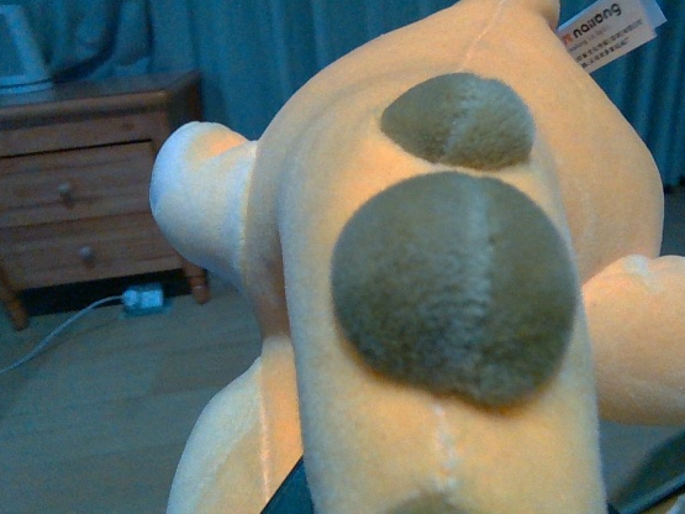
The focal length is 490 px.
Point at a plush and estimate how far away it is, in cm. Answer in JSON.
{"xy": [436, 229], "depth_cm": 5.6}
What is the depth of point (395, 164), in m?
0.064
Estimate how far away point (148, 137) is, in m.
0.974
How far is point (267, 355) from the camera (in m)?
0.115
